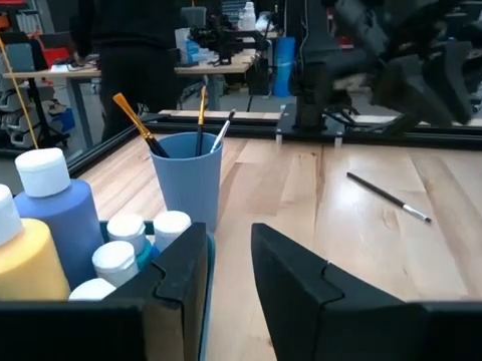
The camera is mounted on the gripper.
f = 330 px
**Do I correct left or right to get aligned with the cup @ [188, 171]?**
Left.

**my fingertips and the blue bottle @ [53, 201]: how far apart? No need to be exact.**
13 centimetres.

**From the tips of the fingers, how far forward along the approach axis is the cup @ [188, 171]? No need to be exact.**
23 centimetres.

